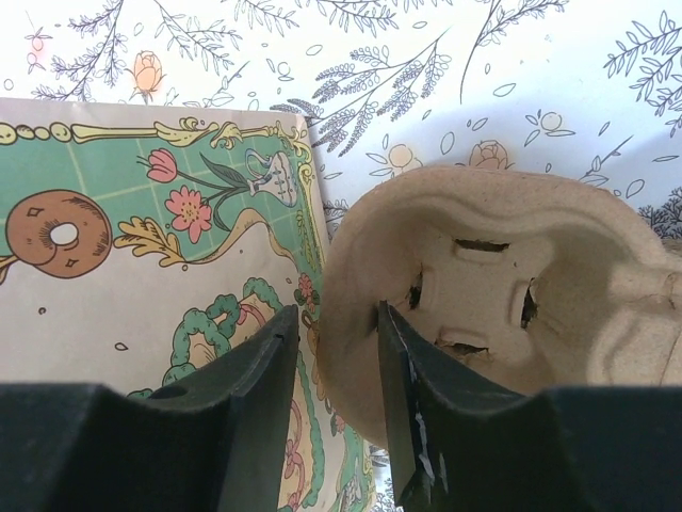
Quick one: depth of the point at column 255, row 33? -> 192mm.
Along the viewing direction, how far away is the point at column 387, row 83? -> 184mm.
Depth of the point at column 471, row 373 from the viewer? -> 86mm.
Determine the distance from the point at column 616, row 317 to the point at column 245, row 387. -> 122mm.
